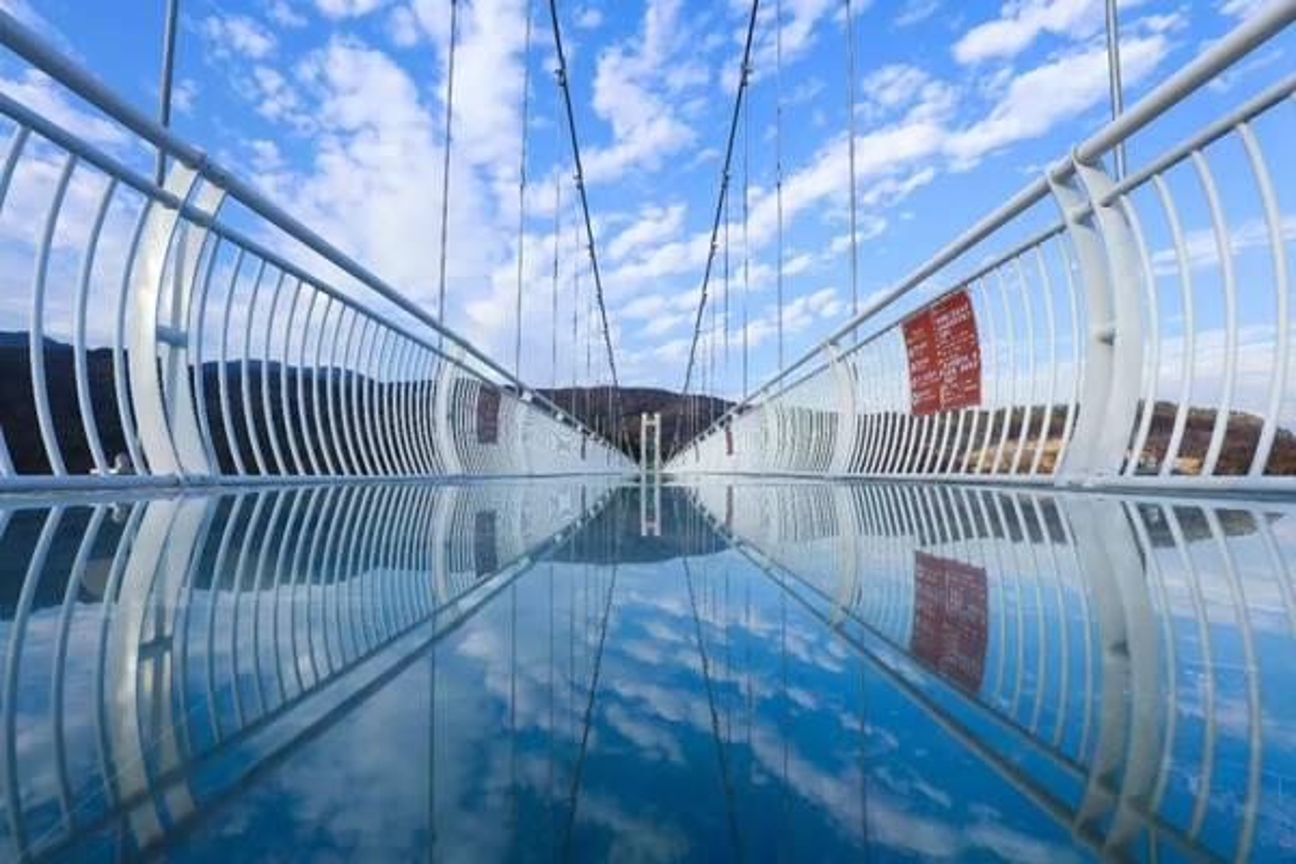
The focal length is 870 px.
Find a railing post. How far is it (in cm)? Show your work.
Position in the image: (1100, 322)
Edges: (1096, 167), (1109, 474)
Apparent size = √((1109 − 1096)² + (474 − 167)²) = 307 px
Actual size ≈ 120.0 cm
Distance from the camera = focal length × actual size / apparent size = 870 × 120.0 / 307 = 340.1 cm
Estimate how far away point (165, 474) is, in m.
3.53
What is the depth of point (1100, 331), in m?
3.42
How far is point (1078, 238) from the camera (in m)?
3.44
